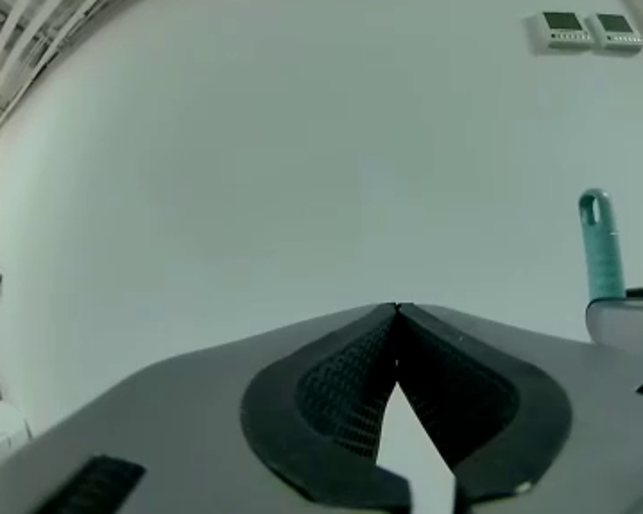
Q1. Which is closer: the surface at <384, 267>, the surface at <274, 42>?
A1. the surface at <384, 267>

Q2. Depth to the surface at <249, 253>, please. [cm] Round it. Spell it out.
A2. forty-three centimetres

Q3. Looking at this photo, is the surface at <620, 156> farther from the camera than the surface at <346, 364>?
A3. yes

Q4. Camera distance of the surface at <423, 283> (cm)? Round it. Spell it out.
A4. thirty-three centimetres

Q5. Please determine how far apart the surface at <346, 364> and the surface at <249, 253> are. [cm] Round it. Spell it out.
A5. thirty-seven centimetres

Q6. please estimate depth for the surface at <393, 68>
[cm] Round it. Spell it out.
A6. thirty-five centimetres

